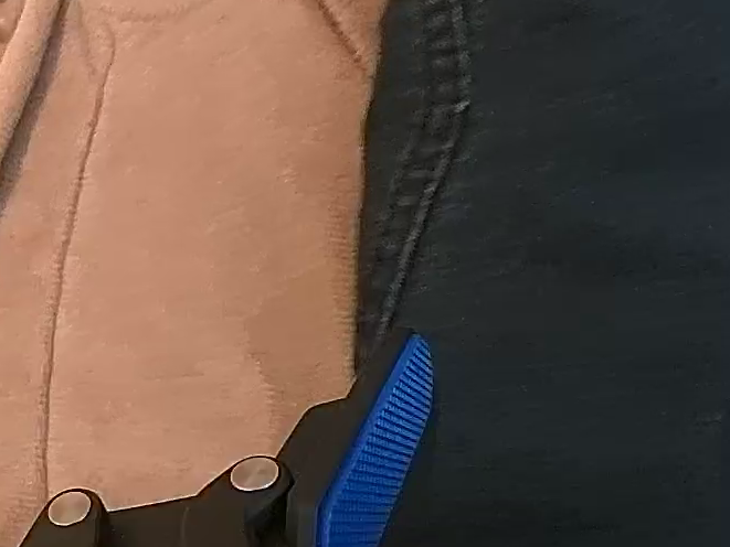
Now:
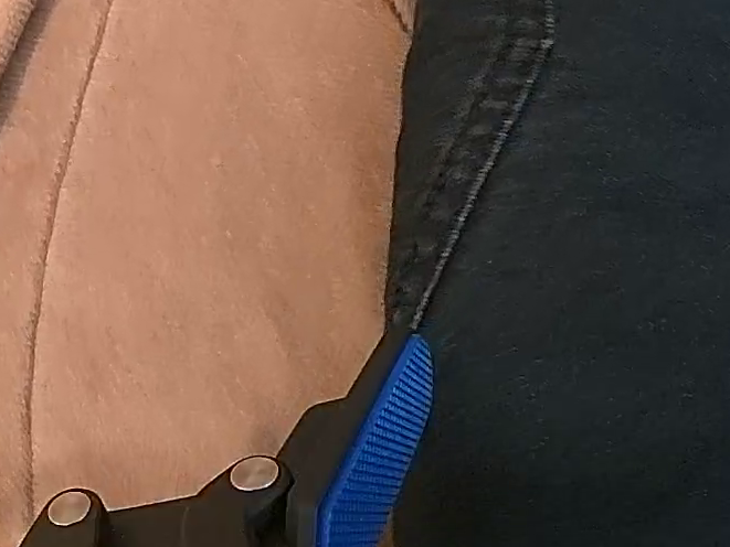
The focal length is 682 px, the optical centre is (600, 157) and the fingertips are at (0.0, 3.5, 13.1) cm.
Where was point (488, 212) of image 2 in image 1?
[420, 277]
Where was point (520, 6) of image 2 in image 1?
[438, 73]
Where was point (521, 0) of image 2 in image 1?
[439, 68]
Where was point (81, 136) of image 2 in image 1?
[83, 205]
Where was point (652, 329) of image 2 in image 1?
[615, 346]
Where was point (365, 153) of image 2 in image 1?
[338, 213]
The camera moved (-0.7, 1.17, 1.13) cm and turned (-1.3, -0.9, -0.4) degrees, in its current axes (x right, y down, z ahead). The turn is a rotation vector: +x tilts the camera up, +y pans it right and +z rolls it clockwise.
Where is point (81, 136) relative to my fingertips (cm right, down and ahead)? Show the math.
Same point in image 1: (83, 205)
Lens distortion: too large to triangulate
Depth by eye ~ 11.5 cm
Right of the camera ~ -11.2 cm
Down from the camera ~ -0.5 cm
Offset = (right, down, depth) - fingertips = (-11.2, -0.5, 11.5) - (0.0, 3.5, 13.1) = (-11.2, -4.0, -1.6) cm
Between the fingers? no
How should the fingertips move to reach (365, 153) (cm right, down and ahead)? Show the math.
Same point in image 1: (338, 213)
Lens distortion: too large to triangulate
Depth by eye ~ 14.9 cm
Right of the camera ~ -5.4 cm
Down from the camera ~ -0.1 cm
Offset = (right, down, depth) - fingertips = (-5.4, -0.1, 14.9) - (0.0, 3.5, 13.1) = (-5.4, -3.6, 1.8) cm
Between the fingers? no
